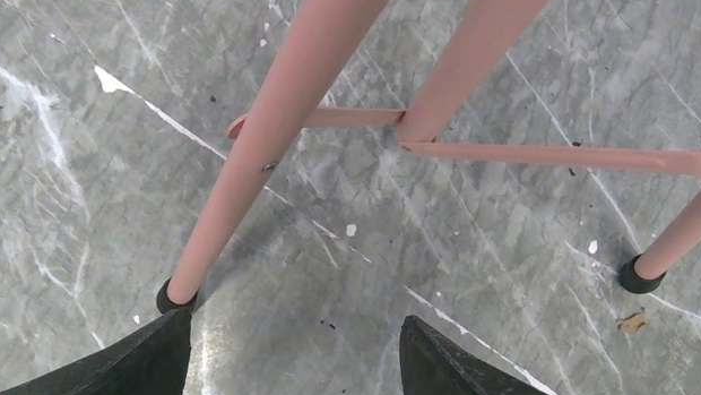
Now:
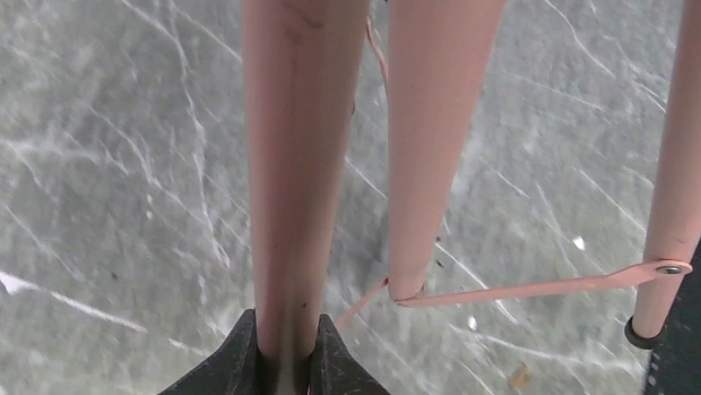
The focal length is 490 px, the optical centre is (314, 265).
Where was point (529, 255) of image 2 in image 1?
[682, 188]
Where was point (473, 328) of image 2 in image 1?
[592, 253]
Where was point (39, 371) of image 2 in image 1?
[118, 178]
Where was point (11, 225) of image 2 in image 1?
[120, 23]
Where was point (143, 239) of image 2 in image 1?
[250, 67]
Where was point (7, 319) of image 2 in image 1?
[97, 118]
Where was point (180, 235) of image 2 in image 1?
hidden
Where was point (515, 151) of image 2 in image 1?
[698, 63]
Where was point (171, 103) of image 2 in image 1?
out of view
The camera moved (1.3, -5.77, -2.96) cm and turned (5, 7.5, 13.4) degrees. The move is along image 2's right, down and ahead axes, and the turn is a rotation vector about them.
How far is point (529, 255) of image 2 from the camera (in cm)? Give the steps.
Match in image 1: (682, 188)
Lens distortion: small
Without the rotation = (682, 188) rotated by (-5, -7.5, -13.4) degrees = (566, 167)
Shift in y = 167 - 255 = -88 px
Pixels from centre = 167 - 265 = -98 px
Depth = (focal length × move down - pixels from centre × move ahead) / shift = (490 × (-5.77) - (-98) × (-2.96)) / (-88) = (-2827.3 - 290.08) / (-88) = -3117.38 / (-88) = 35.4 cm
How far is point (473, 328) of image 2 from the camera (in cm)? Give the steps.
Match in image 1: (592, 253)
Lens distortion: small
Without the rotation = (592, 253) rotated by (-5, -7.5, -13.4) degrees = (508, 242)
Shift in y = 242 - 328 = -86 px
Pixels from centre = 242 - 265 = -23 px
Depth = (focal length × move down - pixels from centre × move ahead) / shift = (490 × (-5.77) - (-23) × (-2.96)) / (-86) = (-2827.3 - 68.08) / (-86) = -2895.38 / (-86) = 33.7 cm
